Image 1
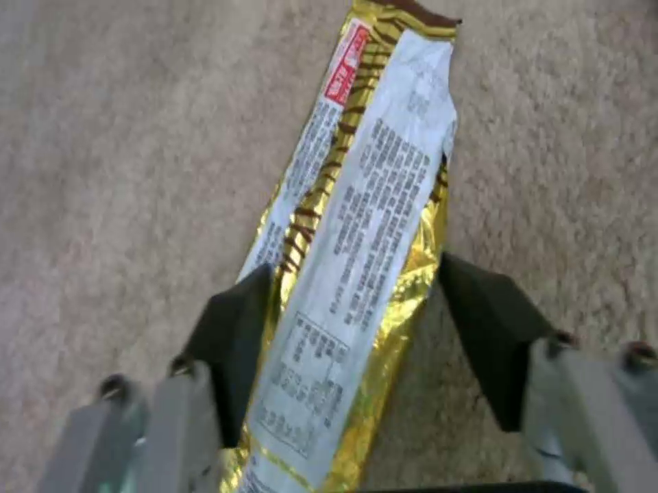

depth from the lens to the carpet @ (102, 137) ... 167 millimetres
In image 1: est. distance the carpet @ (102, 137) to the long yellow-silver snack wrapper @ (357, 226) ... 135 millimetres
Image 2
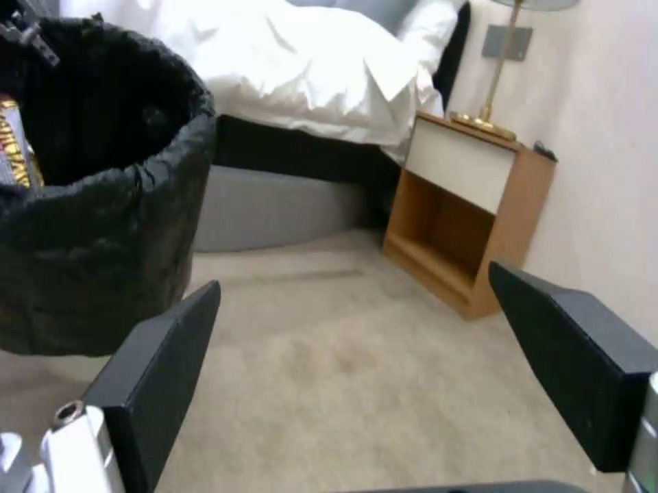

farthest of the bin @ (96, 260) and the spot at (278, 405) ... the spot at (278, 405)
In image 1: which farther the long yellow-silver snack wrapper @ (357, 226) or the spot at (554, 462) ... the long yellow-silver snack wrapper @ (357, 226)
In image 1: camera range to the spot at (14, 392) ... 151 millimetres
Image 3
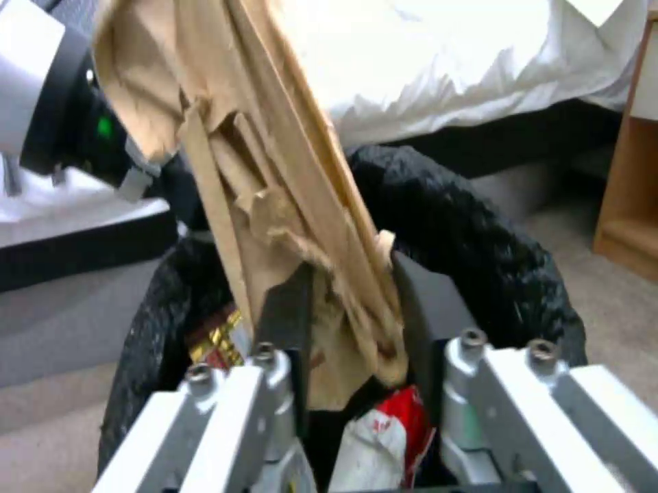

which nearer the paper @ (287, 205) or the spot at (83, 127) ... the paper @ (287, 205)
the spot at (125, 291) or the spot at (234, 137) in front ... the spot at (234, 137)
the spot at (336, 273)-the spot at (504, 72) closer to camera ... the spot at (336, 273)
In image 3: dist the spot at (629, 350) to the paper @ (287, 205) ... 803 millimetres
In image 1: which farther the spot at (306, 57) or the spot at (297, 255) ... the spot at (306, 57)
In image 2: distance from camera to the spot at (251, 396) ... 587 millimetres
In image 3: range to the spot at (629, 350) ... 638 millimetres
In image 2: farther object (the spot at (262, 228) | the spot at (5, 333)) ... the spot at (262, 228)
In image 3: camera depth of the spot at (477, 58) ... 625 millimetres
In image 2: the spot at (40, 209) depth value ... 243 millimetres
